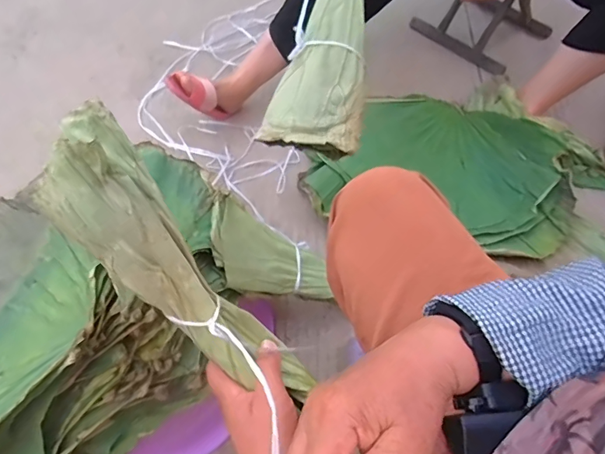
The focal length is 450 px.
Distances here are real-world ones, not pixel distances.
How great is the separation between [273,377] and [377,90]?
127.6cm

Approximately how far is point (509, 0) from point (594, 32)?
55.0 cm

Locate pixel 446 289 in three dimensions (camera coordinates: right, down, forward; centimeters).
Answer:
(15.9, 6.9, 51.2)

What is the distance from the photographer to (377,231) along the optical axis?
1.802 feet

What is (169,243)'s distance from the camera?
15.80 inches

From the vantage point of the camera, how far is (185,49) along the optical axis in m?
1.396

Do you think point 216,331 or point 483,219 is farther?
point 483,219

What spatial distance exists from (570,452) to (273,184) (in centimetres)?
90.7

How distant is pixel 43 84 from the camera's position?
4.096ft

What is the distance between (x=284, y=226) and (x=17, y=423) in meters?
0.648

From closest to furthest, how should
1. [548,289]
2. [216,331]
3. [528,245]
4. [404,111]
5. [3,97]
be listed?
[548,289]
[216,331]
[528,245]
[404,111]
[3,97]

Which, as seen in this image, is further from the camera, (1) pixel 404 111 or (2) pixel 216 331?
(1) pixel 404 111

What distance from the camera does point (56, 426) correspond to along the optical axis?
1.816 feet

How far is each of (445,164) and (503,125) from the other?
174 millimetres

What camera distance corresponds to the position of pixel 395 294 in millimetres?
534

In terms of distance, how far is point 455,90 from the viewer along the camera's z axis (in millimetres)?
1397

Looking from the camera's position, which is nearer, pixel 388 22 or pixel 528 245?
pixel 528 245

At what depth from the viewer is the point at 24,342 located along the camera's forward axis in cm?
55.9

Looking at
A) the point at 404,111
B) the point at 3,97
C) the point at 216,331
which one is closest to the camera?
the point at 216,331

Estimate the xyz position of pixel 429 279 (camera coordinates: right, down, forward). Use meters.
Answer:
(0.143, 0.059, 0.519)

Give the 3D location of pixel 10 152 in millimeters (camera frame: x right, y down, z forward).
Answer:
(-772, -199, 1156)

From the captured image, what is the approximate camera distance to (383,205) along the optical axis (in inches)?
21.63

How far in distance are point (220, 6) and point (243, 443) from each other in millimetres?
1591
